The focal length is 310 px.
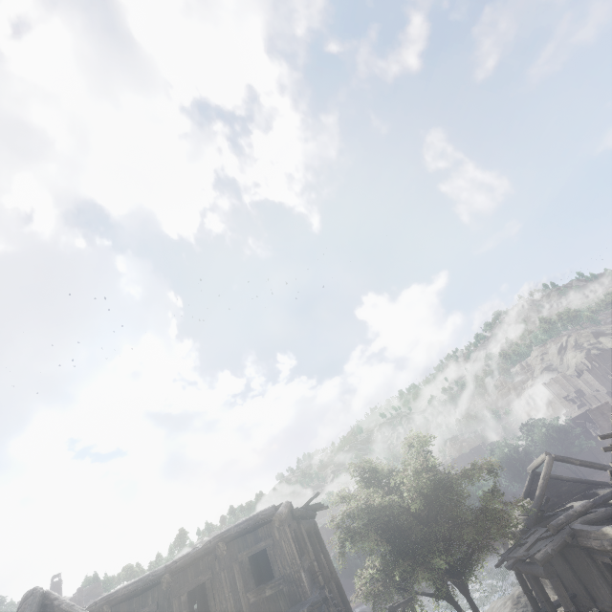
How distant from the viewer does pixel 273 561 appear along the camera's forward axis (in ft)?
35.2

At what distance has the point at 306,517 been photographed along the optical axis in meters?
15.0

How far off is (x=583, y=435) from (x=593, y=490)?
4944 centimetres

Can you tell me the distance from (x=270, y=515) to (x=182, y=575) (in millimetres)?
3643

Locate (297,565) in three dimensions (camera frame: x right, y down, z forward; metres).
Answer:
(-0.28, 9.01, 10.62)

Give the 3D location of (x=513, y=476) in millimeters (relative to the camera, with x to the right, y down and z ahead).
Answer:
(35747, 29337, 52594)

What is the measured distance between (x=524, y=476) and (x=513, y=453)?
12.3 ft

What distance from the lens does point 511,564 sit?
640 inches

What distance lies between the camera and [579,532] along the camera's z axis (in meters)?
14.7

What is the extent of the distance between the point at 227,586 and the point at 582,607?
19.7 meters

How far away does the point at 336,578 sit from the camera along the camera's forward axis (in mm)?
15328

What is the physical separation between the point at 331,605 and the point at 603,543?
1219 cm

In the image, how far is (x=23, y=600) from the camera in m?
7.11

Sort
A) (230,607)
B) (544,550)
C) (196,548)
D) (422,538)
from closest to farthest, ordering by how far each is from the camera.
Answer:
(230,607) < (196,548) < (544,550) < (422,538)

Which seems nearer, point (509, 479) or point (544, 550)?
point (544, 550)

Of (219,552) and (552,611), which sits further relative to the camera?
(552,611)

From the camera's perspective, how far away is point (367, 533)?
66.7 feet

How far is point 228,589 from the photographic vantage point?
10.6 meters

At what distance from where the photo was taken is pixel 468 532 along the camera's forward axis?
65.9 feet

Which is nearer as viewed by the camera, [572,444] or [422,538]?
[422,538]

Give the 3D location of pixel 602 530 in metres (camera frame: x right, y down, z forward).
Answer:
(12.83, 9.69, 13.23)

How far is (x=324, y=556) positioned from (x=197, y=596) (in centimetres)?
653

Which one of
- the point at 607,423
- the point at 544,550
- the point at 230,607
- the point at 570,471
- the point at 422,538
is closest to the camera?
the point at 230,607
